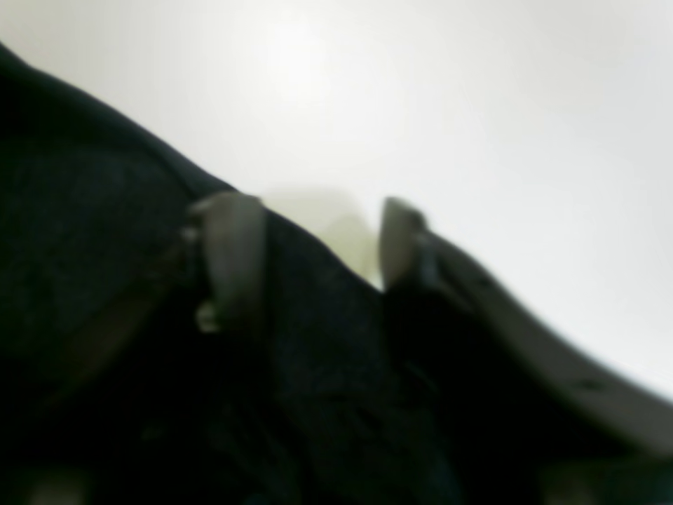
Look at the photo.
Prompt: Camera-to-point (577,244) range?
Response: roughly 4.9 inches

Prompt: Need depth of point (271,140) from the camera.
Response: roughly 4.7 inches

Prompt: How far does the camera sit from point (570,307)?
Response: roughly 4.8 inches

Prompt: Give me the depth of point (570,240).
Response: roughly 4.9 inches

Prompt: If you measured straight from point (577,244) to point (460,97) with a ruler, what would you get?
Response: roughly 2.3 inches

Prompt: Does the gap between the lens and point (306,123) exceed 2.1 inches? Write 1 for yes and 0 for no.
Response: 1

